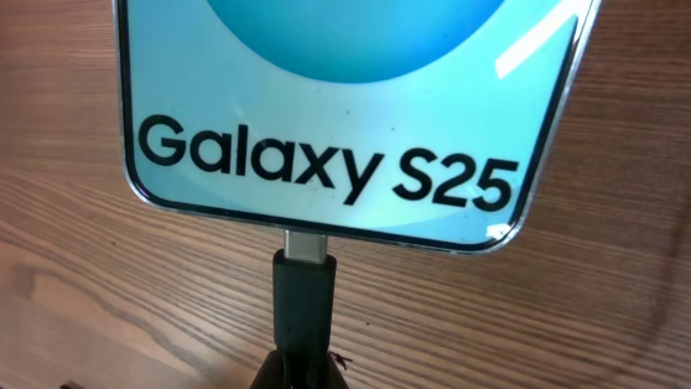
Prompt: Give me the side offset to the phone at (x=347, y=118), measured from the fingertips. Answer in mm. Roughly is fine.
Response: Right 7 millimetres.

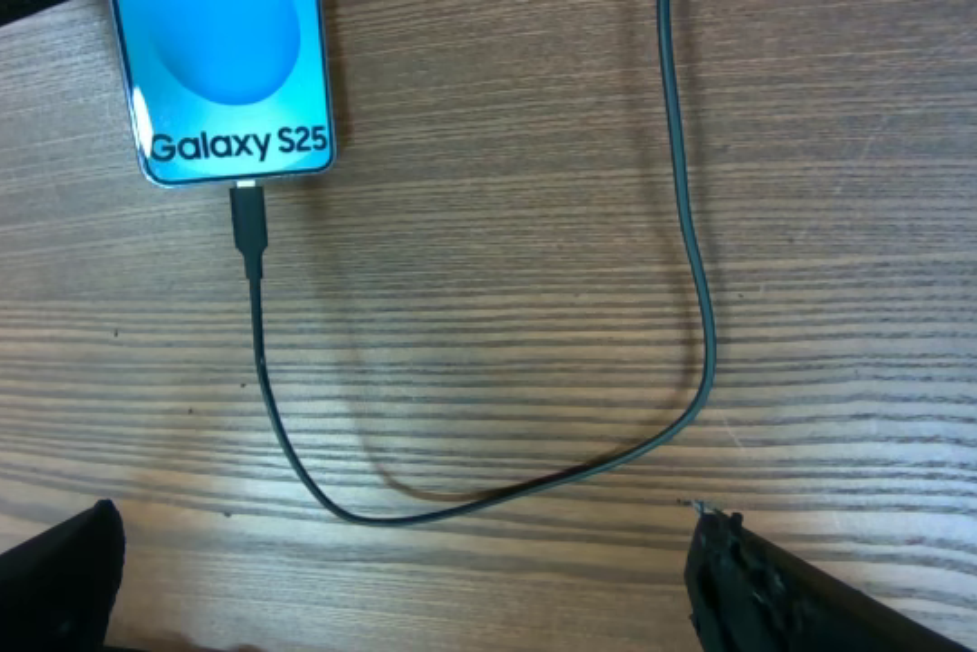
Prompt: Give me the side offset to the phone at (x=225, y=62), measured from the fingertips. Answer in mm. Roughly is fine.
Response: Left 66 millimetres.

